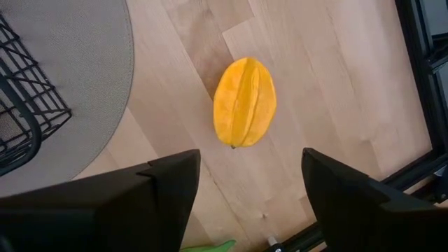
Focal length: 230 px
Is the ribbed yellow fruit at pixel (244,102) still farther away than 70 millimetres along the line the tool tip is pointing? yep
